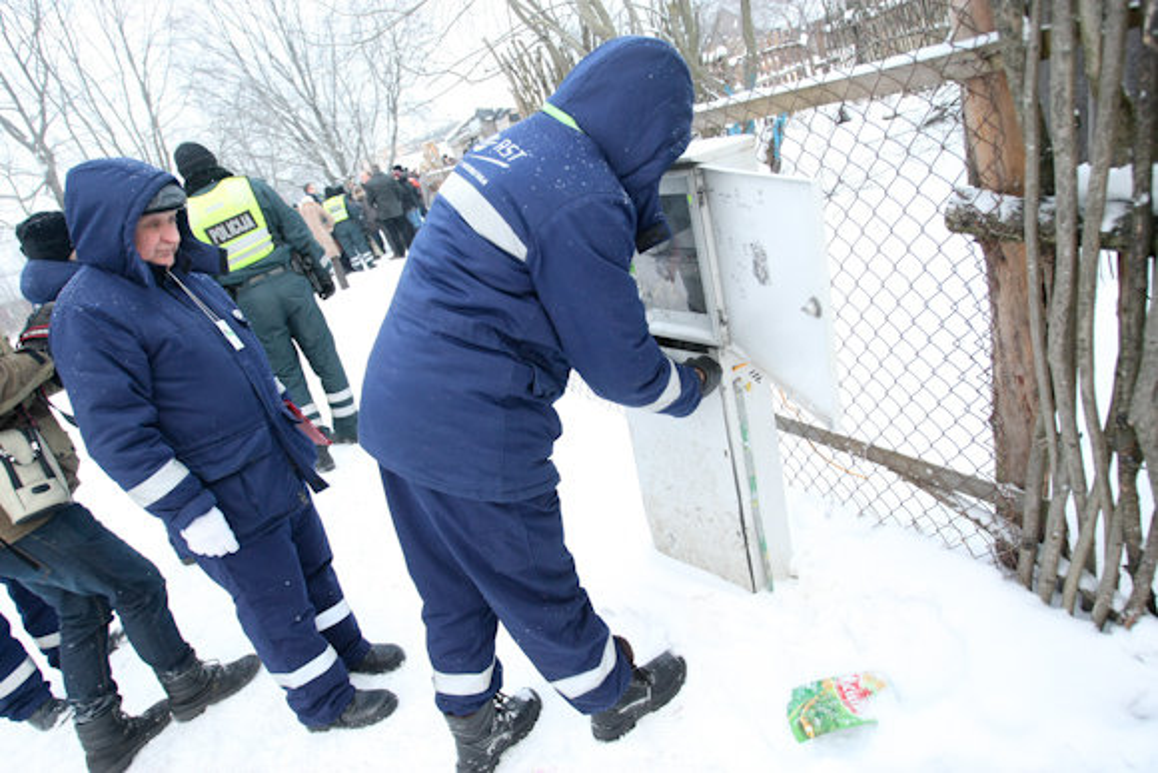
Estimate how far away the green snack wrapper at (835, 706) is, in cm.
184.1
